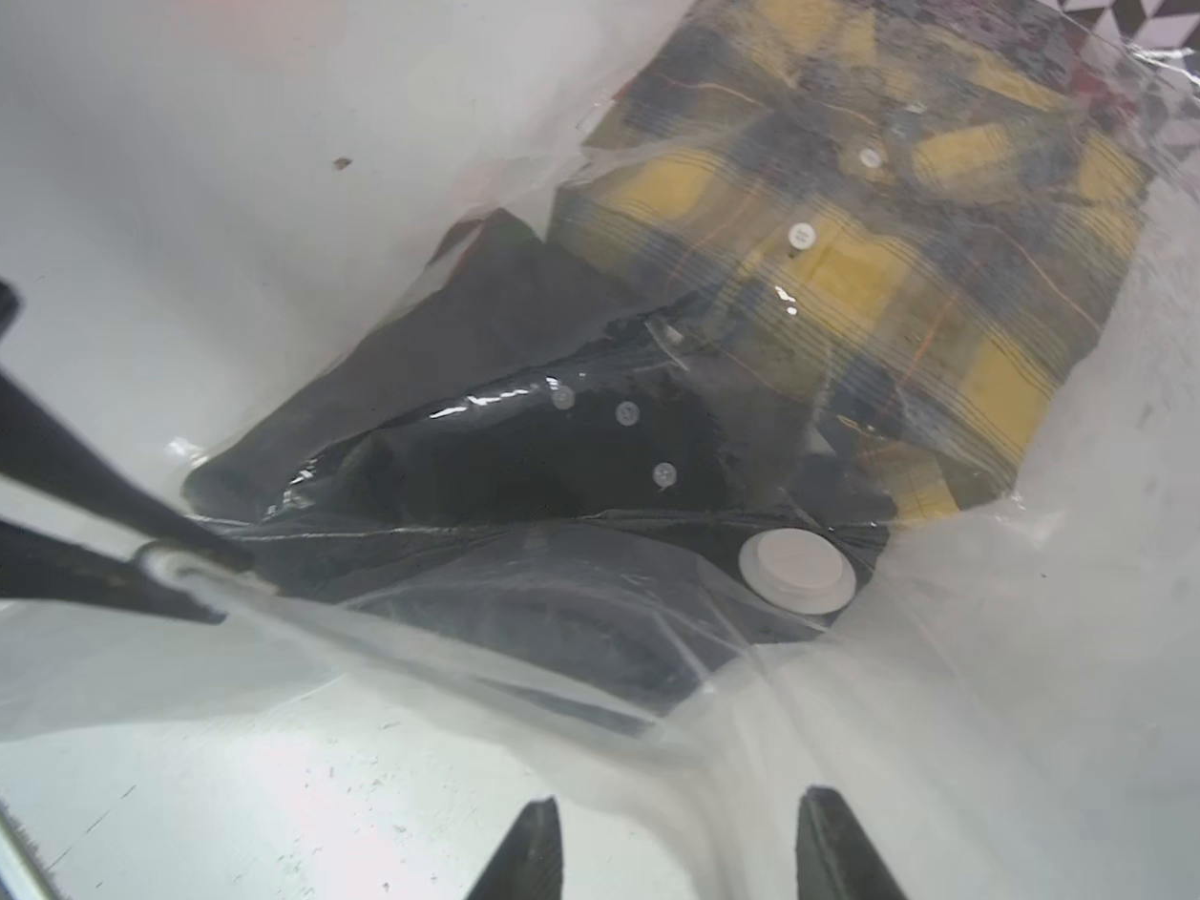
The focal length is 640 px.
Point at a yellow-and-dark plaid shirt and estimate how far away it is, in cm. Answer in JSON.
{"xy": [861, 178], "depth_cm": 33.8}
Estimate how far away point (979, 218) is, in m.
0.339
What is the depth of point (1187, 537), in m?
0.351
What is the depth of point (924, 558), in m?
0.336
